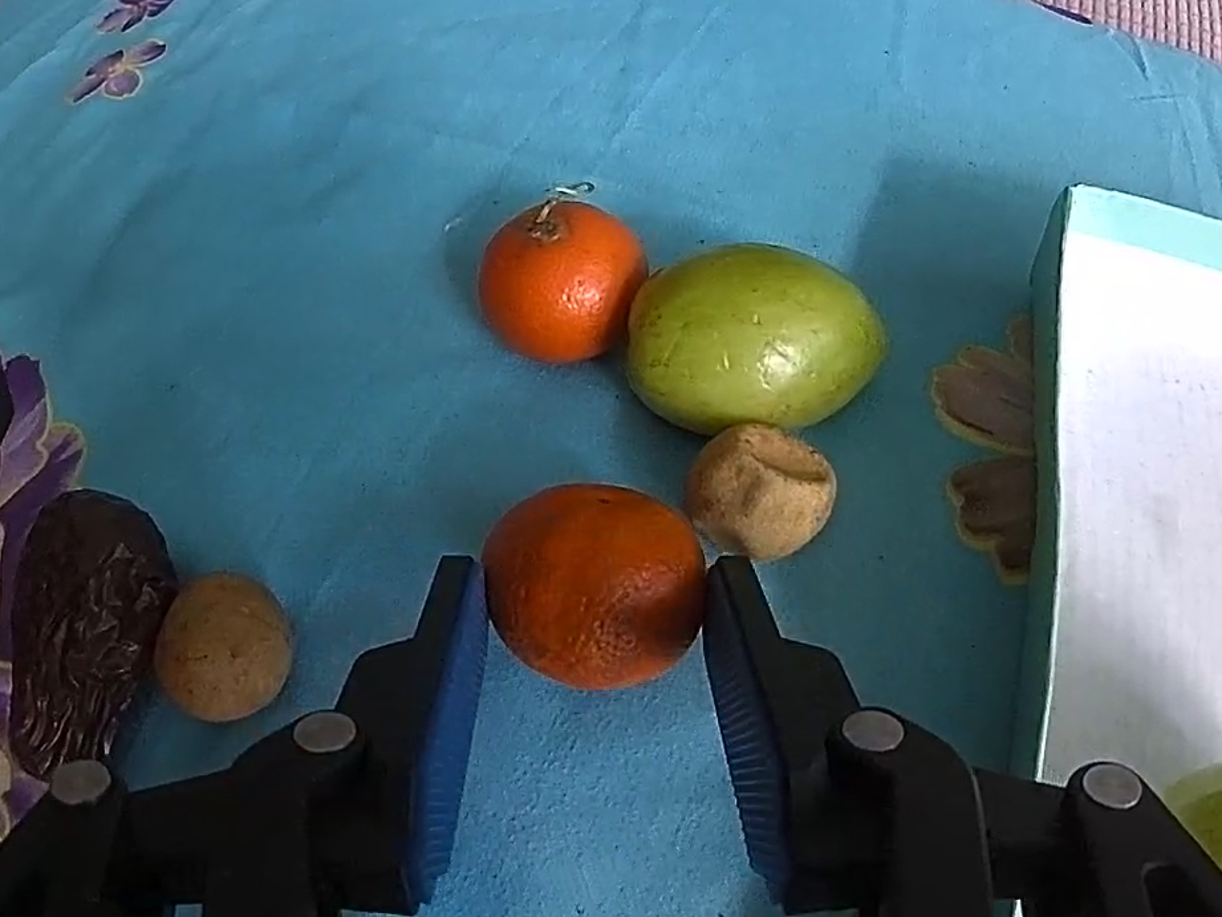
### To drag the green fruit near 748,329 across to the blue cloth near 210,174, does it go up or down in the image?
Up

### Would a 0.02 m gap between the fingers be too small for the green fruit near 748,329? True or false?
True

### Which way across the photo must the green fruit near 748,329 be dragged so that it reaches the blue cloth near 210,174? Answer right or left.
Left

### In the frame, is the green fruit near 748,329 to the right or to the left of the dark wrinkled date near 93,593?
Right

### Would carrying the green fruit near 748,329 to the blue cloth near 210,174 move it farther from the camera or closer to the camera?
Farther

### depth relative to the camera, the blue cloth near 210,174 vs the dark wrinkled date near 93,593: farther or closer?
Farther

